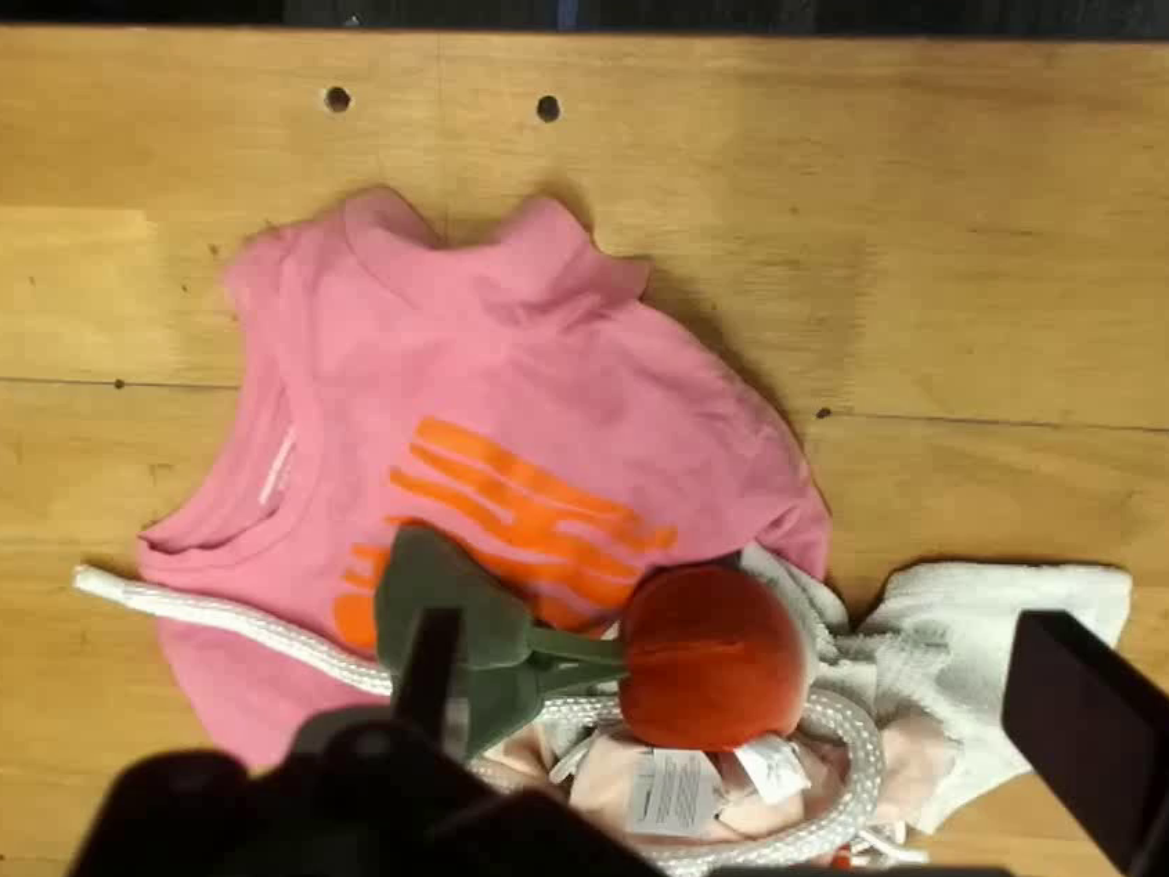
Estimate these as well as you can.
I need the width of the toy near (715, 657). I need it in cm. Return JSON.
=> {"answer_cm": 7.1}
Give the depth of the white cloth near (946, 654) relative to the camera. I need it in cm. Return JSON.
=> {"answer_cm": 44.3}
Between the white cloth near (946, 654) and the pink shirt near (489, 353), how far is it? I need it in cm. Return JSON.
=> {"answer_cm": 23.8}
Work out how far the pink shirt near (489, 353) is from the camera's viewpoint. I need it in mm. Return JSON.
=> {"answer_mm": 397}
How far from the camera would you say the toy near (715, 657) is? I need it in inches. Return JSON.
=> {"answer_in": 15.1}
